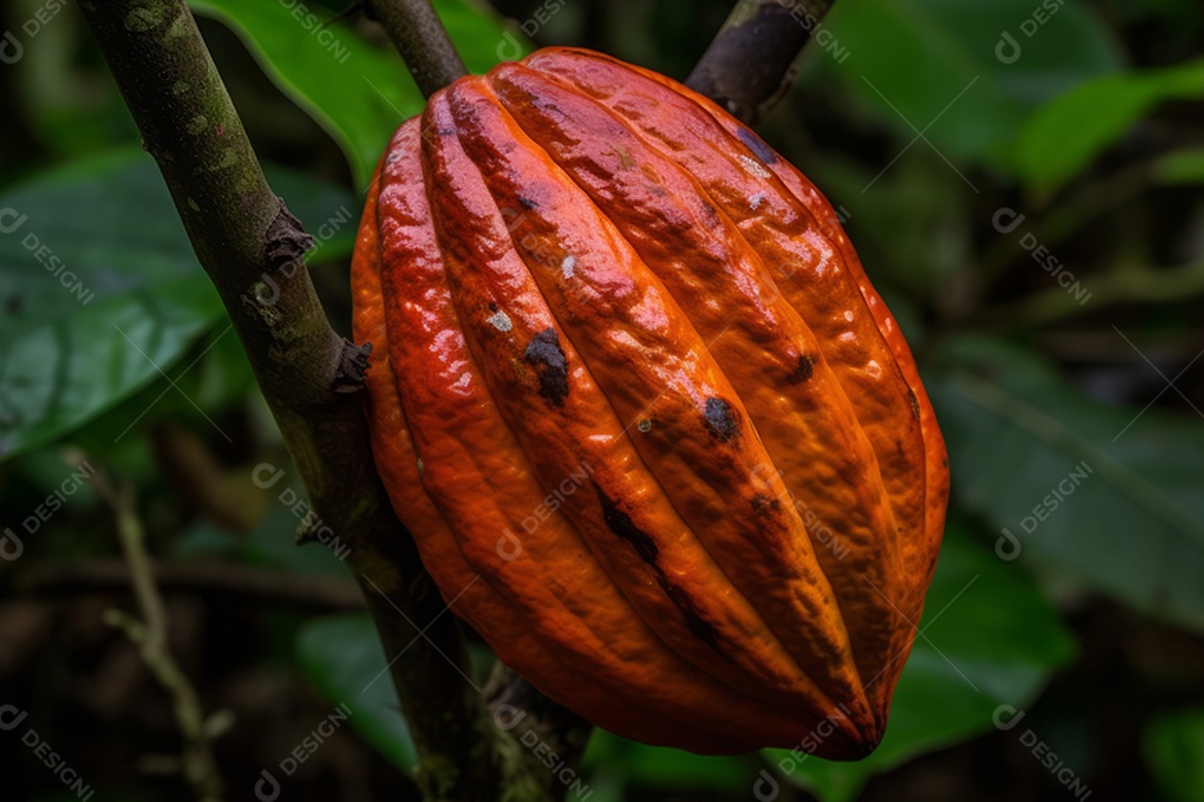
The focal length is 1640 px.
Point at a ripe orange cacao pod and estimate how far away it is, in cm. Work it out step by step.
Location: (647, 407)
Opposite edges: (462, 78), (844, 754)
Size in pixels = √((844 - 462)² + (754 - 78)²) = 776 px
Physical size ≈ 16.3 cm
Depth = focal length · physical size / size in pixels = 1640 · 16.3 / 776 = 34.4 cm
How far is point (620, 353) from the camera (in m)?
0.337
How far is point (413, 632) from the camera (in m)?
0.361
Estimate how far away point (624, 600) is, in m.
0.344
